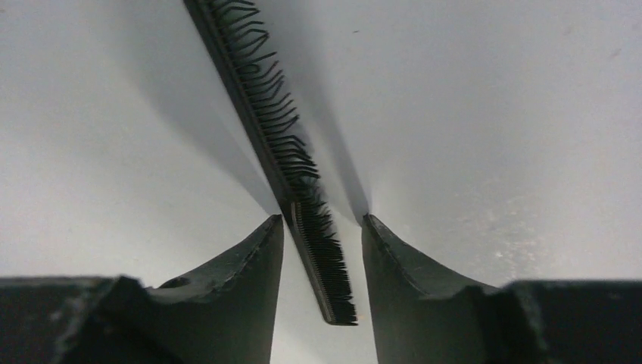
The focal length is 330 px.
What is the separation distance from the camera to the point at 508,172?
0.439 feet

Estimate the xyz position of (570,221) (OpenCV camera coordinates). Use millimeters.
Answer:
(110, 17, 144)

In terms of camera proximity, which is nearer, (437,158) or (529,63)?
(529,63)

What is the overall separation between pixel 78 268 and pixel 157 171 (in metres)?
0.094

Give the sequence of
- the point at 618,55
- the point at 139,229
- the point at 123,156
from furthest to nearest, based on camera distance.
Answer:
1. the point at 139,229
2. the point at 123,156
3. the point at 618,55

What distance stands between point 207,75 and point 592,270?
19.8cm

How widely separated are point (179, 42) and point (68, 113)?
6.1 centimetres

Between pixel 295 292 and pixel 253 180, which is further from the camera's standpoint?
pixel 295 292

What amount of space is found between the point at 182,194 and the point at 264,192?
1.55 inches

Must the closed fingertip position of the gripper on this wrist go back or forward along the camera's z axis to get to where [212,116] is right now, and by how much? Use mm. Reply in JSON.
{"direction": "back", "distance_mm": 19}

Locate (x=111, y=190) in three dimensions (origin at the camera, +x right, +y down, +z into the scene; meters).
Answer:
(-0.101, 0.003, 0.154)

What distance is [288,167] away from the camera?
138 mm

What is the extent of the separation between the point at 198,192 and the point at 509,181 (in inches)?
5.40

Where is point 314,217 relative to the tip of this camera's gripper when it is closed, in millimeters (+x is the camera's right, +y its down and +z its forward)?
(-4, -1, 2)

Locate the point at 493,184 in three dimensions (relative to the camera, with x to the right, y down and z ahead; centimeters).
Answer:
(7.2, 0.0, 13.7)

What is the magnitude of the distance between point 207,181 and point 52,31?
77 mm

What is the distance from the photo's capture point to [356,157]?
0.135 meters

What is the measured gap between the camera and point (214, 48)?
115 mm

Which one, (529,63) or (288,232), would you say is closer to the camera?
(529,63)

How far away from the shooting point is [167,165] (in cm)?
14.4

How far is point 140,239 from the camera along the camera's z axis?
0.169 metres

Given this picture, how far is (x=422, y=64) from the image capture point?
0.375 feet

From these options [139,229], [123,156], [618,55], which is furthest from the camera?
[139,229]

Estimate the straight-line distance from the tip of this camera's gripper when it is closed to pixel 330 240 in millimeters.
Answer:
14

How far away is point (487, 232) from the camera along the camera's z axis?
5.94 inches

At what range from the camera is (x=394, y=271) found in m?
0.083

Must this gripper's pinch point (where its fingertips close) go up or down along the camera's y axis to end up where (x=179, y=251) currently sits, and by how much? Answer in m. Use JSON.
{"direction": "down", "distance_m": 0.019}
